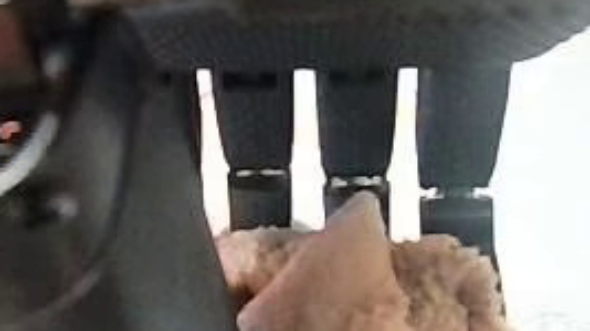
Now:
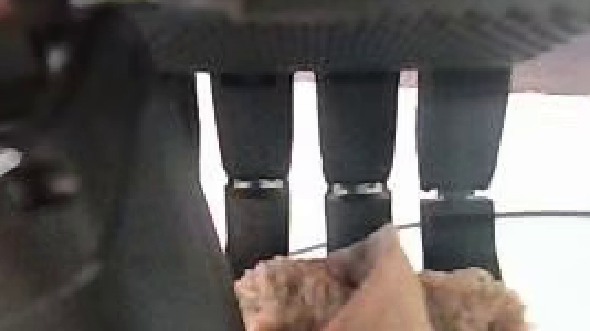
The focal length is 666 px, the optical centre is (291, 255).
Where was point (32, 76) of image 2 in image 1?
on the gripper
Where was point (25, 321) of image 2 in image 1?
on the gripper
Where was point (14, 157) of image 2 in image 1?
moved
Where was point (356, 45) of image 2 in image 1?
on the gripper
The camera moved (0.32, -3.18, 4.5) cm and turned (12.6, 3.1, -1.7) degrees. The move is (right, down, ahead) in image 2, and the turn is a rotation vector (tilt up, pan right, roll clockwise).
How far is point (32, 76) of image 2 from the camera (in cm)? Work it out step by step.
Match in image 1: it moves with the camera, so can't triangulate
Depth ~ 5.5 cm
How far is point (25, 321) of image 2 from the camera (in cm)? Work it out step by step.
Match in image 1: it moves with the camera, so can't triangulate
Depth ~ 5.8 cm
